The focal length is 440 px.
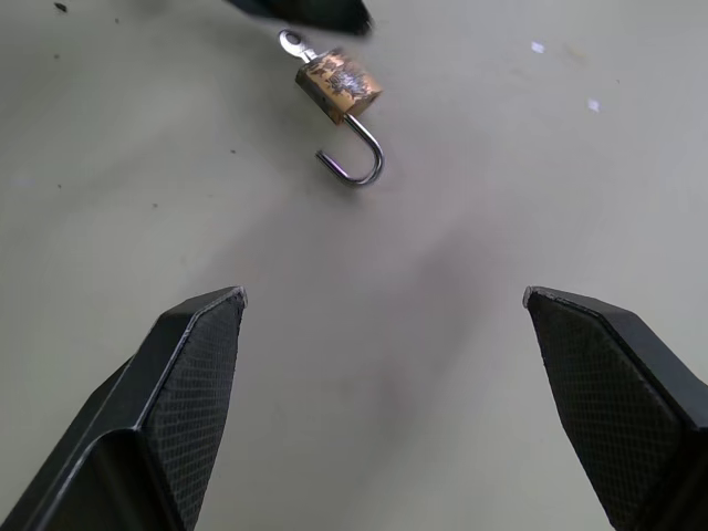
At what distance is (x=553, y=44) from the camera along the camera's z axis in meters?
0.19

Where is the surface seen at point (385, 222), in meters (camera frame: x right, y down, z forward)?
(0.013, -0.015, 0.153)

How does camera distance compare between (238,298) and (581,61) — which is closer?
(238,298)

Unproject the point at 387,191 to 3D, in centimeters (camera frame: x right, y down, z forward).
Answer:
(1.4, -2.6, 15.7)

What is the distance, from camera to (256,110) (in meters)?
0.16

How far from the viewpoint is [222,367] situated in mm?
86

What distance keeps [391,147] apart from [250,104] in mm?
54

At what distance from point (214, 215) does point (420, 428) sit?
9.3cm

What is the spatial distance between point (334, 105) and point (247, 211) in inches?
2.00

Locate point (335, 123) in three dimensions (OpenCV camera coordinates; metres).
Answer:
(-0.005, -0.052, 0.161)

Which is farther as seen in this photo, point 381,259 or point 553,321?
point 381,259

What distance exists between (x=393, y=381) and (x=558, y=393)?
0.05 m

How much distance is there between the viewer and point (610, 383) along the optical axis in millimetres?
71

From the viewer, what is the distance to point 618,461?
6.9 centimetres

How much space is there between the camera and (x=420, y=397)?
0.415 ft

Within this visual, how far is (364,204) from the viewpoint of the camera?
15.4cm

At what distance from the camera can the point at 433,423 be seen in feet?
0.40

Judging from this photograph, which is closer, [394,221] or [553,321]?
[553,321]

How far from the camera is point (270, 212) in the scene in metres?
0.15
